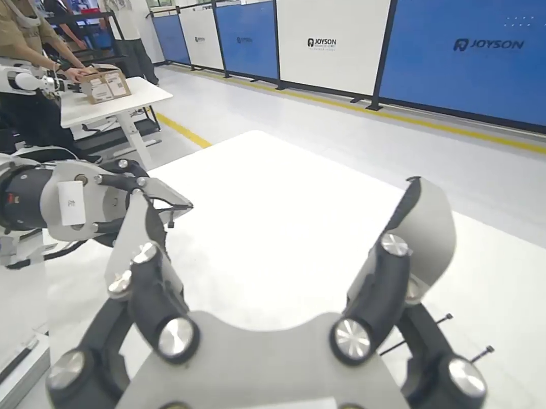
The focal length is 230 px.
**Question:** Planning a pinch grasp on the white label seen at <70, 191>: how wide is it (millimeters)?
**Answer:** 22 millimeters.

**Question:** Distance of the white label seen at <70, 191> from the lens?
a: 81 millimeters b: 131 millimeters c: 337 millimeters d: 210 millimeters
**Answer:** d: 210 millimeters

